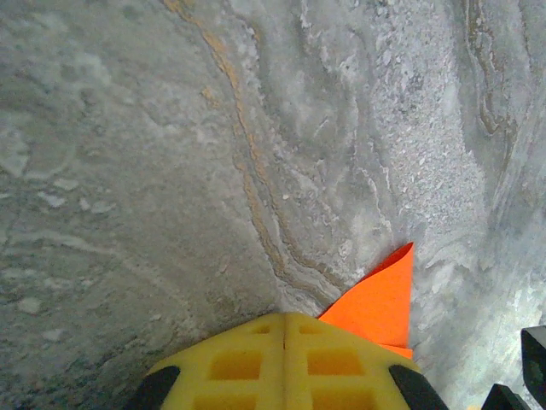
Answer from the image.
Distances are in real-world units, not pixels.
Can you estimate how far the spot at (374, 222) is from the spot at (438, 211)?
Answer: About 5.2 cm.
In this picture, how far from the camera is the spot at (374, 222)?
Answer: About 11.4 cm.
Measure the straight-line distance from the spot at (501, 388) to the spot at (357, 213).
Answer: About 19.6 cm.
How far is the spot at (357, 213) from me, looking through this camera?
Answer: About 10.6 cm.
Need the camera-distance difference: the spot at (501, 388) minus the spot at (438, 211).
Answer: About 6.5 cm.
Tell me how far into the scene the spot at (275, 307) sits, measured from the camera.
Answer: About 9.1 cm.
